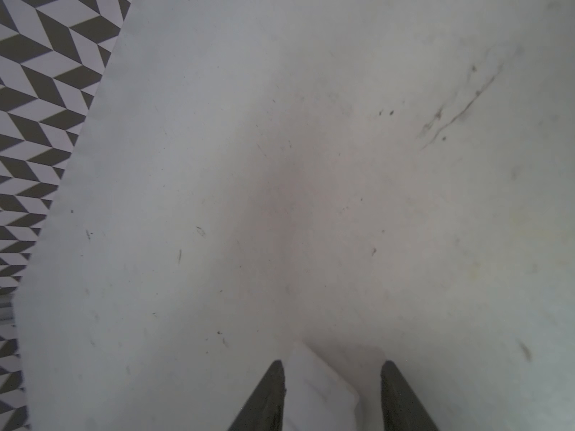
### how far apart the spot at pixel (105, 29) and the spot at pixel (395, 293)
A) 35.6 centimeters
B) 132.7 centimeters
C) 68.7 centimeters
A)

### is the spot at pixel (395, 293) behind the spot at pixel (329, 64) depth-wise
A) Yes
B) No
B)

### What is the depth value of the spot at pixel (64, 142)?
A) 66.7 centimeters
B) 34.5 centimeters
B)

